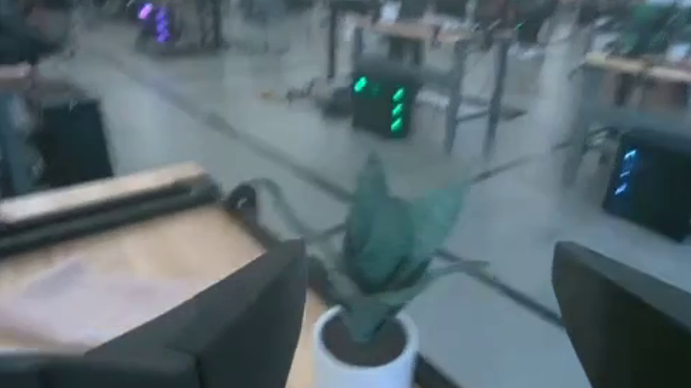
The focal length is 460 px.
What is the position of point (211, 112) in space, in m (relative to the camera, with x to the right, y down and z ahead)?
(-0.949, -0.578, 3.414)

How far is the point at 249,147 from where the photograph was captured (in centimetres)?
292.0

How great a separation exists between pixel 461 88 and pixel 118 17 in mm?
3448

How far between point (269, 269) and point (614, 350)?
0.225ft

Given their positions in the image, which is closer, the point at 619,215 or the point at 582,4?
the point at 619,215

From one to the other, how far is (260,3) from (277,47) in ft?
1.376

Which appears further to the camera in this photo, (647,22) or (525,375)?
(647,22)

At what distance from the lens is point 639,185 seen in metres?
2.371

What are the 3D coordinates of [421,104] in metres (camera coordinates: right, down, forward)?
(0.594, -0.693, 3.587)

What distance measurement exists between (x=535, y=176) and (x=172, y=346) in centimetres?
313.5

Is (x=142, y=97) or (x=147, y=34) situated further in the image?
(x=147, y=34)

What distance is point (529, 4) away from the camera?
351.8cm

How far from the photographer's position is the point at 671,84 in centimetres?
262.9

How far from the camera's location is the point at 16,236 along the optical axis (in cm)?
66.0

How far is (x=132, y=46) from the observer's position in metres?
4.825

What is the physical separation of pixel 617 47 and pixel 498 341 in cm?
194.3

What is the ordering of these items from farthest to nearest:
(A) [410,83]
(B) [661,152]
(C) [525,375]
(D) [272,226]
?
(A) [410,83] > (B) [661,152] > (C) [525,375] > (D) [272,226]

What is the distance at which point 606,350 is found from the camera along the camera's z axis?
0.083m

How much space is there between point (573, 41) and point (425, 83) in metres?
1.439

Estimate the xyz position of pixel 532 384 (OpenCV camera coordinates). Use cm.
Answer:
(61.4, 62.5, 147.8)

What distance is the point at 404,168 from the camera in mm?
2866

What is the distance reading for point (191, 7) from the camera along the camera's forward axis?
4411mm

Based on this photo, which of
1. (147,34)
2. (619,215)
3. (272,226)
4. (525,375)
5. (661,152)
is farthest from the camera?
(147,34)
